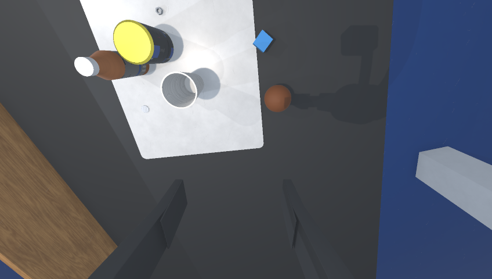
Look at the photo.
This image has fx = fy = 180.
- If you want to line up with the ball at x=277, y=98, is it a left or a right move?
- Right
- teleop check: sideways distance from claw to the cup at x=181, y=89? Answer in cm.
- 15.3 cm left
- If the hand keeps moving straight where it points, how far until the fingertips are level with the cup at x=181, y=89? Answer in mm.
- About 355 mm
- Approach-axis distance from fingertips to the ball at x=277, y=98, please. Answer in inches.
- About 12.8 in
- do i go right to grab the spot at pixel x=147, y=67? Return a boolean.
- False
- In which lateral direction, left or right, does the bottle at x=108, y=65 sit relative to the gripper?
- Left
